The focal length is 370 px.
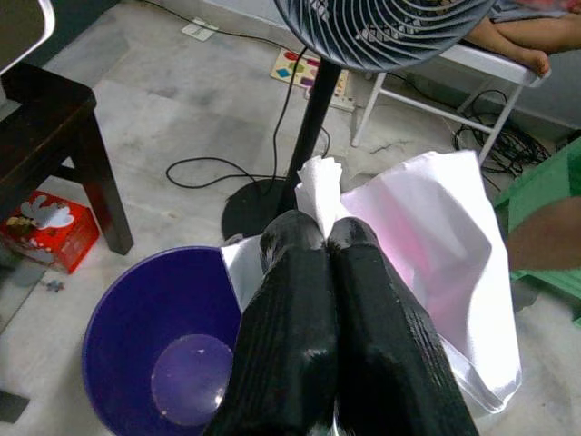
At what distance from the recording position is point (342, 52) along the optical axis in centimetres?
43.6

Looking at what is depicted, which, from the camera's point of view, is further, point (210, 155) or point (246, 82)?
point (246, 82)

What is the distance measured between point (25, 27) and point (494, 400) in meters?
0.497

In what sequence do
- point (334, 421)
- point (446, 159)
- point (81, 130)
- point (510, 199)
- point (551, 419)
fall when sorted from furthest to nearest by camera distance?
point (510, 199) → point (551, 419) → point (81, 130) → point (446, 159) → point (334, 421)

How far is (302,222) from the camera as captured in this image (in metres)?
0.086

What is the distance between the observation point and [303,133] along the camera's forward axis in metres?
0.698

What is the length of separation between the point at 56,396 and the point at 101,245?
31.1 cm

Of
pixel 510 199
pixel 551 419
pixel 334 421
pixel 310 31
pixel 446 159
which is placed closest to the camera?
pixel 334 421

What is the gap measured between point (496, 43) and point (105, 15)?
48.04 inches

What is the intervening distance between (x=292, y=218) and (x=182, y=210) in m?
0.882

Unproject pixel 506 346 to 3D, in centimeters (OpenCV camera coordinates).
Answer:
(5.6, 3.4, 9.6)

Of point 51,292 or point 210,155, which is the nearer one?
point 51,292

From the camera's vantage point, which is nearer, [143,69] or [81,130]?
[81,130]

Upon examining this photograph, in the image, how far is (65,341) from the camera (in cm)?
73.2

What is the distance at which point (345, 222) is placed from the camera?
9.0cm

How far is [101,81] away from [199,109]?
0.980ft

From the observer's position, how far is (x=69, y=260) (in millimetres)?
780

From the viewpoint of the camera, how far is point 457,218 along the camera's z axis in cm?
10.9

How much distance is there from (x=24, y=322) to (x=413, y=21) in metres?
0.854

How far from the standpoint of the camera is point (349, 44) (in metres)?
0.432

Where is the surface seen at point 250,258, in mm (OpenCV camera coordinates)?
(-12, 13, 116)

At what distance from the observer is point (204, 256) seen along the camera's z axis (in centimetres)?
56.0

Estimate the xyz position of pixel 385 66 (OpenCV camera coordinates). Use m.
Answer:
(0.113, -0.175, 0.432)
